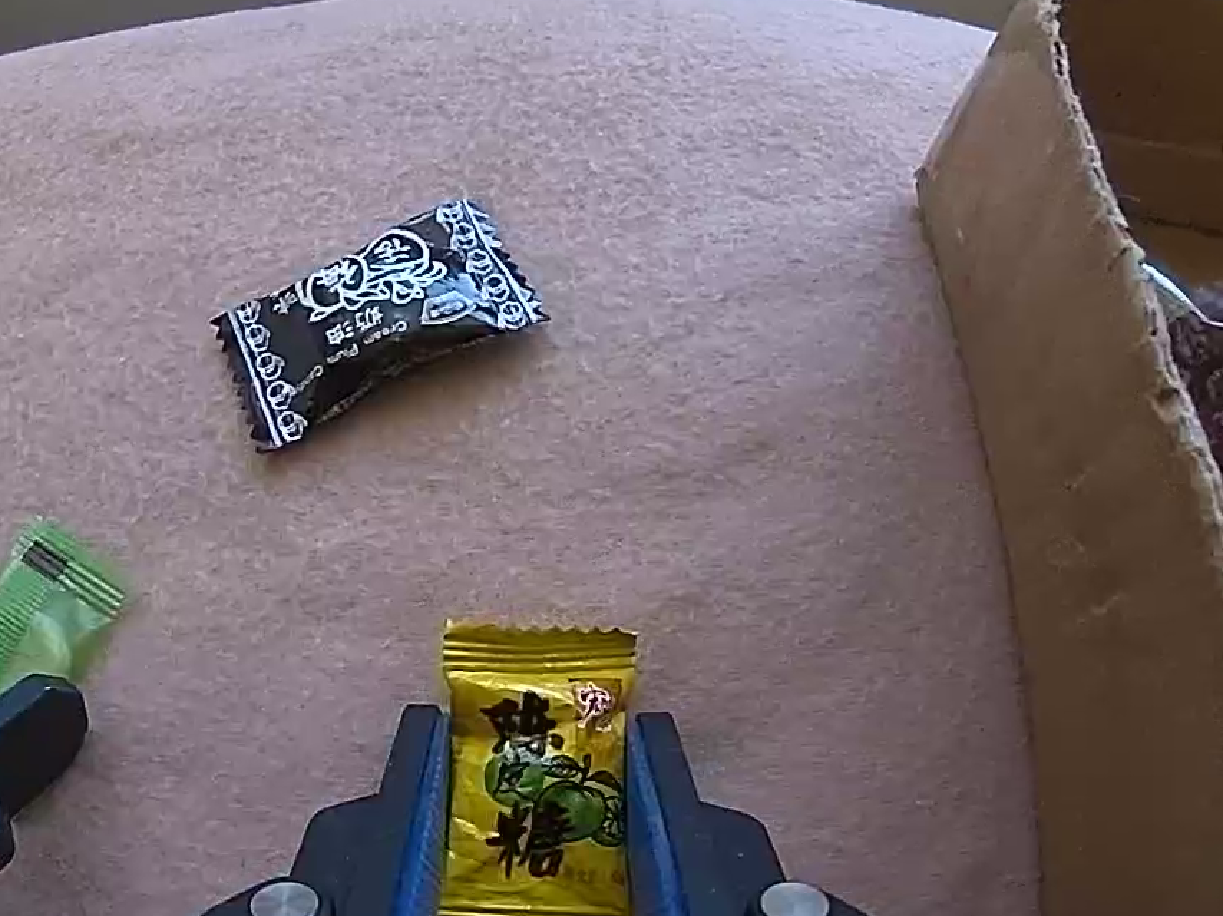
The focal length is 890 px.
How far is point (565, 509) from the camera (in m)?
0.14
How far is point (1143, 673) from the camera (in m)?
0.08
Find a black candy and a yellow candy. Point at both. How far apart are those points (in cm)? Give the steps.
Black candy: at (379, 320), depth ≈ 13.6 cm
Yellow candy: at (539, 793), depth ≈ 11.2 cm
Difference across the image ≈ 7.2 cm
Depth difference = 13.6 − 11.2 = 2.4 cm
Total distance = √(difference across the image² + depth difference²) = √(7.2² + 2.4²) = 7.6 cm
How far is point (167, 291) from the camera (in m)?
0.15
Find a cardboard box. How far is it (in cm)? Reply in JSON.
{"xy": [1081, 413], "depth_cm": 9.7}
